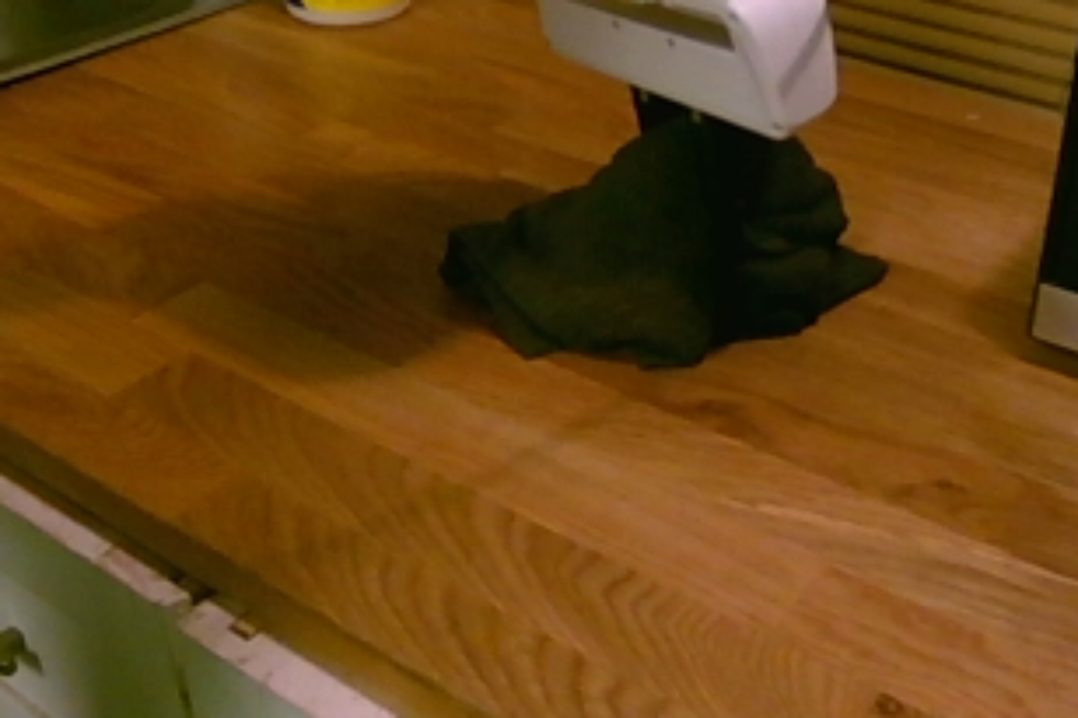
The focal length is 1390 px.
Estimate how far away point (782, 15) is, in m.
0.606
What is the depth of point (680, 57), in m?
0.668
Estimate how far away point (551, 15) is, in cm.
75.3
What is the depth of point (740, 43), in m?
0.623
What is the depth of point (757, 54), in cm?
60.8
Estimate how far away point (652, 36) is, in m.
0.680
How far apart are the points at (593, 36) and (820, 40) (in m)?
0.150
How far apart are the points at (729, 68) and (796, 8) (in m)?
0.045
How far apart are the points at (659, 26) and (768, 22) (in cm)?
8.3
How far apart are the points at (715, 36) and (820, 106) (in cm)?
5.9
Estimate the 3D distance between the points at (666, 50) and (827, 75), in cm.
8.8
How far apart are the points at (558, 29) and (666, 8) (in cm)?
10.6
